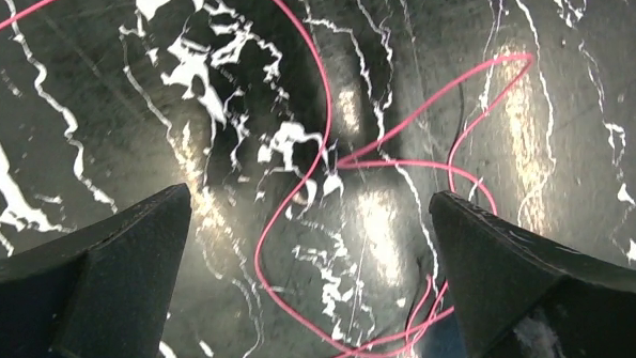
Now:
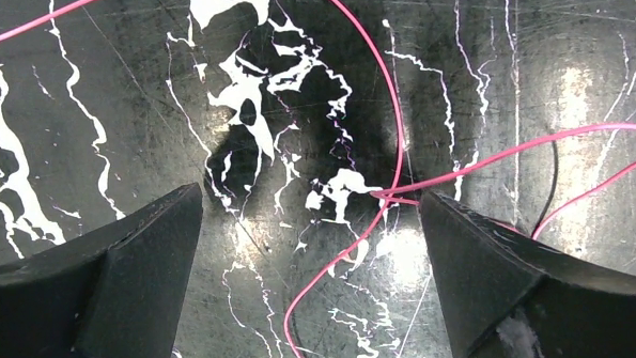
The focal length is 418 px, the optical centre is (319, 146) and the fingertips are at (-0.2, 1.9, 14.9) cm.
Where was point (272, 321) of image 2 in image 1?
[244, 268]
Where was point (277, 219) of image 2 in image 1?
[235, 176]
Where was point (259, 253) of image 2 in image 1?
[224, 208]
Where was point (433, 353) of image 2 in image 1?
[388, 271]
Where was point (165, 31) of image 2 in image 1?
[117, 26]
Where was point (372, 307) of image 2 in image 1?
[328, 240]
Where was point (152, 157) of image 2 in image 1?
[119, 137]
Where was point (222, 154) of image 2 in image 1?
[181, 125]
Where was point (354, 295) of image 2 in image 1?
[311, 232]
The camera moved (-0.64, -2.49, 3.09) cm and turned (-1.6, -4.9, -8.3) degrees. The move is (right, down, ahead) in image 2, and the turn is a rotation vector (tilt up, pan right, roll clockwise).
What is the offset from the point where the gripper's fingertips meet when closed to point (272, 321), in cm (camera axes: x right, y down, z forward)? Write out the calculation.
In image 1: (244, 268)
Lens distortion: small
Corrected for the turn = (244, 268) rotated by (1.6, 4.9, 8.3) degrees = (265, 245)
Disparity in y = 245 - 321 = -76 px
Pixels from centre = 245 - 146 = 99 px
Depth = (focal length * move down - pixels from centre * move ahead) / disparity = (418 * (-2.49) - 99 * 3.09) / (-76) = (-1040.82 - 305.91) / (-76) = -1346.73 / (-76) = 17.7 cm
Right of the camera = (x - centre x) * depth / focal length = (272 - 319) * 17.7 / 418 = -2.0 cm
Down from the camera = (y - centre y) * depth / focal length = (321 - 146) * 17.7 / 418 = 7.4 cm
Offset = (right, down, depth) - fingertips = (-2.0, 7.4, 17.7) - (-0.2, 1.9, 14.9) = (-1.8, 5.5, 2.8) cm
Is that point where the fingertips would close? no
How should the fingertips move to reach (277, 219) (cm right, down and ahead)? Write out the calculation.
In image 1: (235, 176)
Lens distortion: small
Corrected for the turn = (235, 176) rotated by (1.6, 4.9, 8.3) degrees = (269, 154)
Disparity in y = 154 - 219 = -65 px
Pixels from centre = 154 - 146 = 8 px
Depth = (focal length * move down - pixels from centre * move ahead) / disparity = (418 * (-2.49) - 8 * 3.09) / (-65) = (-1040.82 - 24.72) / (-65) = -1065.54 / (-65) = 16.4 cm
Right of the camera = (x - centre x) * depth / focal length = (277 - 319) * 16.4 / 418 = -1.6 cm
Down from the camera = (y - centre y) * depth / focal length = (219 - 146) * 16.4 / 418 = 2.9 cm
Offset = (right, down, depth) - fingertips = (-1.6, 2.9, 16.4) - (-0.2, 1.9, 14.9) = (-1.4, 1.0, 1.5) cm
Is that point where the fingertips would close? maybe
